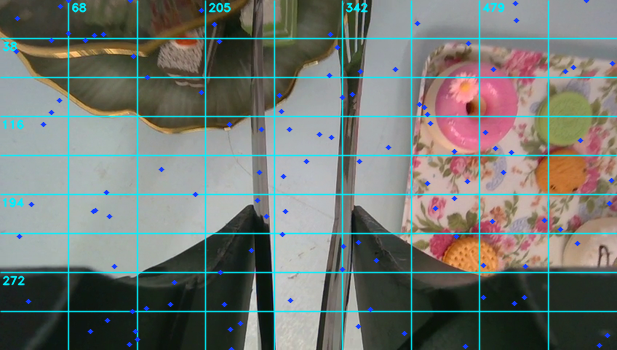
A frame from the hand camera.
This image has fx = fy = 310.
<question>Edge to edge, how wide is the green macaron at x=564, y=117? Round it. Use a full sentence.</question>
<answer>The physical width of the green macaron at x=564, y=117 comes out to 5 centimetres.</answer>
